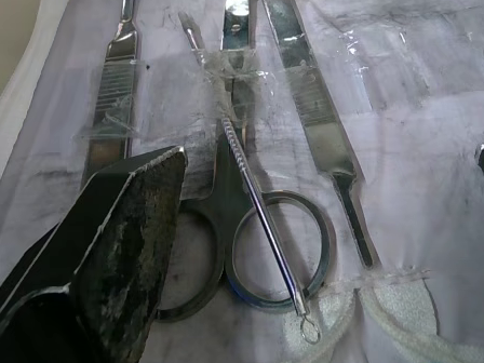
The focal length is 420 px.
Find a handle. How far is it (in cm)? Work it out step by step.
Location: (343, 180)
Edge pixels: (341, 172), (374, 264)
Apparent size = √((374 - 341)² + (264 - 172)²) = 98 px
True size ≈ 2.3 cm
Depth = focal length · true size / apparent size = 420 · 2.3 / 98 = 9.9 cm
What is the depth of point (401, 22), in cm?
13.1
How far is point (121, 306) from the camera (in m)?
0.067
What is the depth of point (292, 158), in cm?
10.6
